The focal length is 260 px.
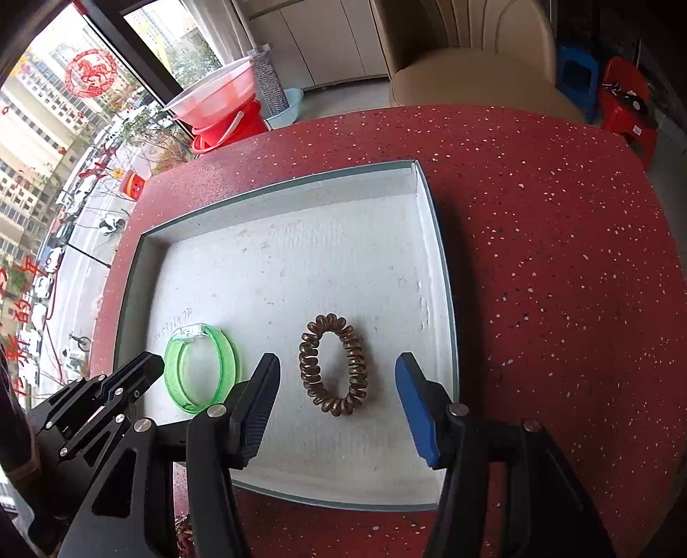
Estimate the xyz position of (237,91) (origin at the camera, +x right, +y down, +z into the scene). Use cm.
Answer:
(-35.4, -71.9, 68.8)

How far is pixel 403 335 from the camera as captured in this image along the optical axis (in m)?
0.165

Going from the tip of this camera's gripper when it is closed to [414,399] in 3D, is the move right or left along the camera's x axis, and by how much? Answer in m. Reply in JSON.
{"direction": "right", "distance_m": 0.029}

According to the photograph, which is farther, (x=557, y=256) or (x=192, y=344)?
(x=192, y=344)

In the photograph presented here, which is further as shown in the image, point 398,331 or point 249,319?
point 249,319

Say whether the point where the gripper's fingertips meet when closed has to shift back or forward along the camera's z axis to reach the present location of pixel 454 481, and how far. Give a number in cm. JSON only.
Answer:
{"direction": "back", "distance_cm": 7.8}

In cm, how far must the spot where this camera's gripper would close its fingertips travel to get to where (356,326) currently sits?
5.0

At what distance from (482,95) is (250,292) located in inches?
23.90

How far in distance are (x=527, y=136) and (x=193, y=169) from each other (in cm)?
44.0

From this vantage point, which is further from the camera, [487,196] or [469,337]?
[487,196]

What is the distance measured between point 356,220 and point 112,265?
40.1cm

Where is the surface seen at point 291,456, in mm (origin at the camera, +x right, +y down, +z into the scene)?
(-32, 114, 157)

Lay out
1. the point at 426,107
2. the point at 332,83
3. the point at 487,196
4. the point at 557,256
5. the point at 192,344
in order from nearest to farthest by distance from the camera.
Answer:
the point at 557,256, the point at 487,196, the point at 192,344, the point at 426,107, the point at 332,83

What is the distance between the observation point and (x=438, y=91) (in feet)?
1.363

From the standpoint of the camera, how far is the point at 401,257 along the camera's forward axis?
18.4 centimetres

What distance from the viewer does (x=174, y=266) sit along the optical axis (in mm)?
253

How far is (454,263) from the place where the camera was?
17.3cm

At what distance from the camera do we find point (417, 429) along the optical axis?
84 mm

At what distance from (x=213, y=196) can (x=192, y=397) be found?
225 mm

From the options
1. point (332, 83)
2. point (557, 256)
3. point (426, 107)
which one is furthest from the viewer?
point (332, 83)

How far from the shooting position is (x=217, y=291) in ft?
0.723

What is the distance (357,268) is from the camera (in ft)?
0.622

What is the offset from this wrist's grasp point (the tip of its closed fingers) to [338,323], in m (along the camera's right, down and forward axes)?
(0.000, -0.017, 0.035)

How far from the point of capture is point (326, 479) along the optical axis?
146 mm

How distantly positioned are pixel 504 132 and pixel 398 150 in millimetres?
124

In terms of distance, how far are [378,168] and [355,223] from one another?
0.157 feet

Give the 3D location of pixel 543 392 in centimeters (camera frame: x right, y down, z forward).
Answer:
(13.7, 6.6, 12.6)
